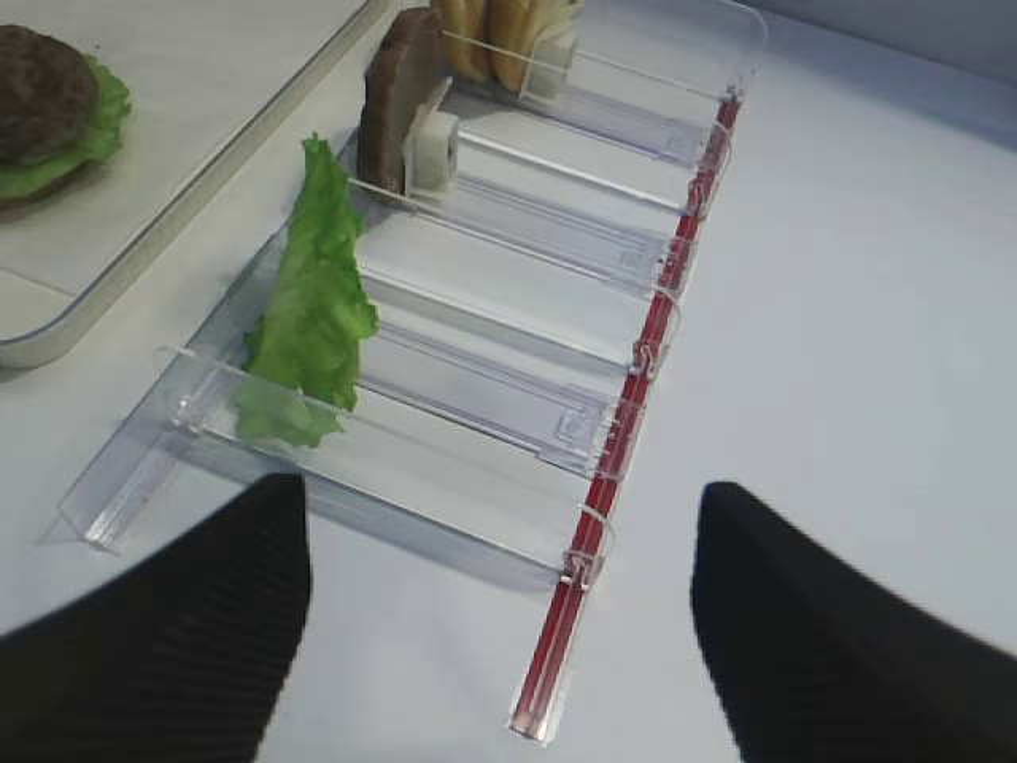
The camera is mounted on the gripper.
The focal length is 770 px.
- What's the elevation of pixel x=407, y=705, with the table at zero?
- 0 mm
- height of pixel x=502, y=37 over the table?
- 52 mm
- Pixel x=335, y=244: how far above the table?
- 89 mm
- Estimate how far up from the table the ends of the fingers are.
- 171 mm
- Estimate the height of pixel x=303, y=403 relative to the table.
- 39 mm
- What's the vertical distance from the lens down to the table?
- 284 mm
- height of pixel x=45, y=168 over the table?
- 24 mm
